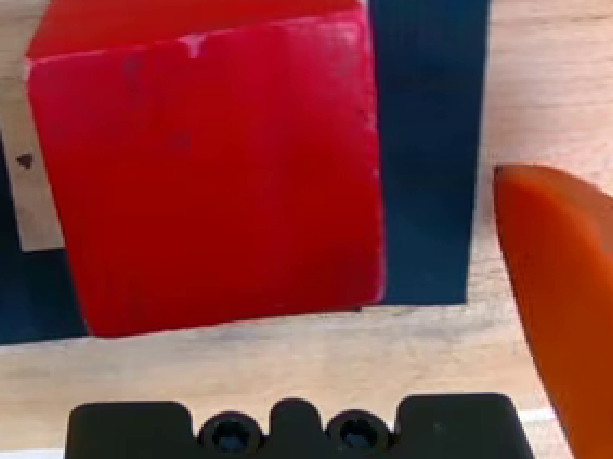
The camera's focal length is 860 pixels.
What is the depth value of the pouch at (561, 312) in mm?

not in view

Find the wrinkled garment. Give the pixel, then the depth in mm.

not found

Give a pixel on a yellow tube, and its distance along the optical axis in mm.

no yellow tube visible

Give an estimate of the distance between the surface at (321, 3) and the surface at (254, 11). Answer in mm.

approx. 8 millimeters

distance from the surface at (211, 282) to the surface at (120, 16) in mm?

approx. 36 millimeters

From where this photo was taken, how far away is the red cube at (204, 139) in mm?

approx. 100 millimeters

